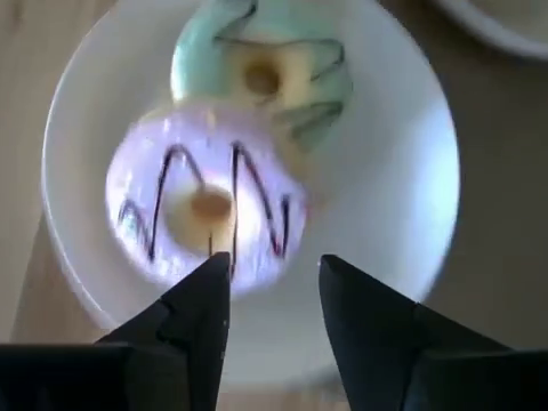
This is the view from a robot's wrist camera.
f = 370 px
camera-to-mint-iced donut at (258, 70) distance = 16.6cm
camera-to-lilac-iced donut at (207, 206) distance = 13.4cm
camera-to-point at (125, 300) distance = 16.4cm
